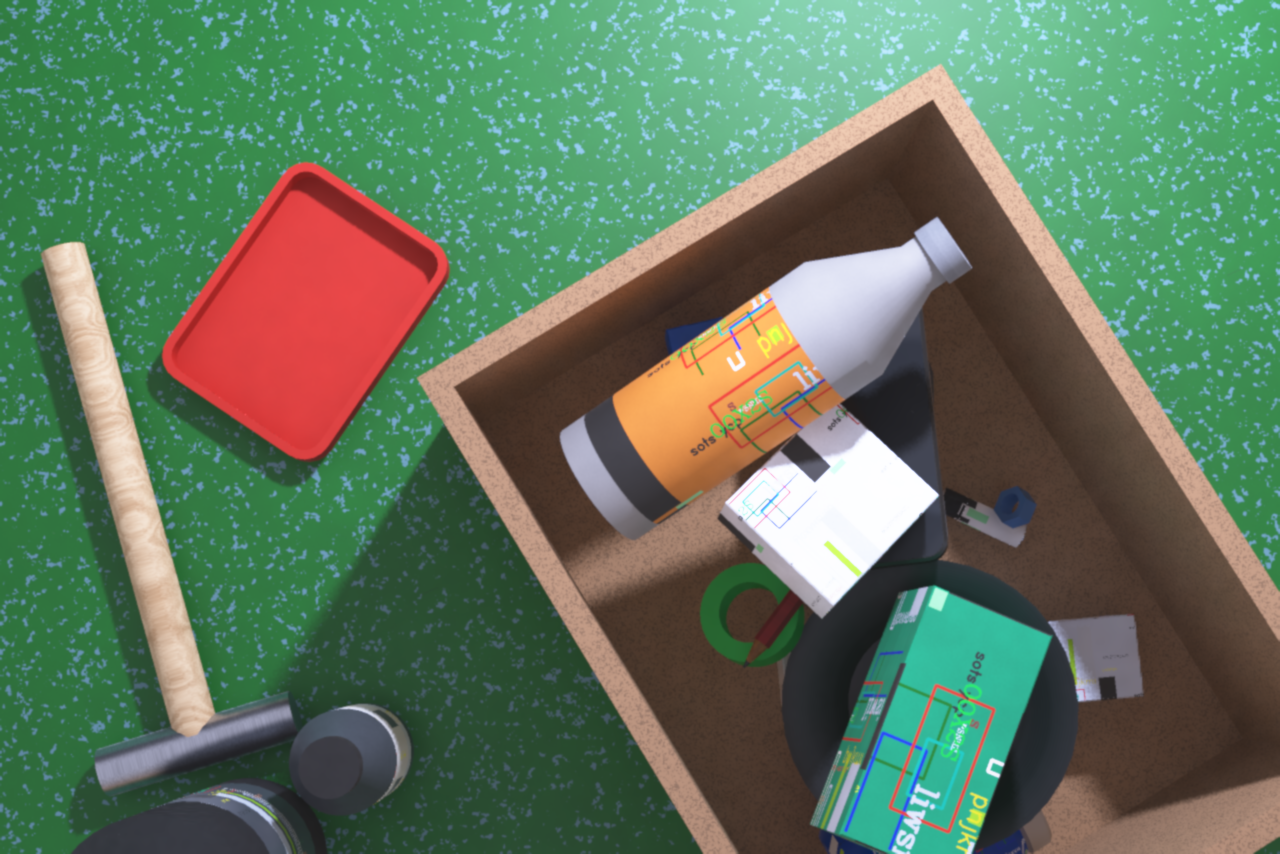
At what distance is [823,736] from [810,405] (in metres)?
0.195

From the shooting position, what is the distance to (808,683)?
40.65 inches

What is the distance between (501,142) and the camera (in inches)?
44.59

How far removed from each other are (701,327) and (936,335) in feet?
0.457

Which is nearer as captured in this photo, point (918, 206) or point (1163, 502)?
point (1163, 502)

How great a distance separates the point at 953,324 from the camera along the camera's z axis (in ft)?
3.675

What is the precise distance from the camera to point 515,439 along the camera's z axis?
111.1cm

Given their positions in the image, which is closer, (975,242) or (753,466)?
(975,242)

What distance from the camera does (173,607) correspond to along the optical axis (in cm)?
108.1

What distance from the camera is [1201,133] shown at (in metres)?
1.136

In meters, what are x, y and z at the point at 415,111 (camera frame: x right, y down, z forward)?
(-0.130, -0.183, 1.134)

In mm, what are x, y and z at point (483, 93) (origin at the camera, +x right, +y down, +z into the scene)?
(-91, -193, 1136)

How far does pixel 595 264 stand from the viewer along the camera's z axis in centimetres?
112.5

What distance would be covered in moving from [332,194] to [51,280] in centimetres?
16.4

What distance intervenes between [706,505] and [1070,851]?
0.908 feet

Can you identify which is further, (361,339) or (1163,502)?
(361,339)

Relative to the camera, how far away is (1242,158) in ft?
3.723
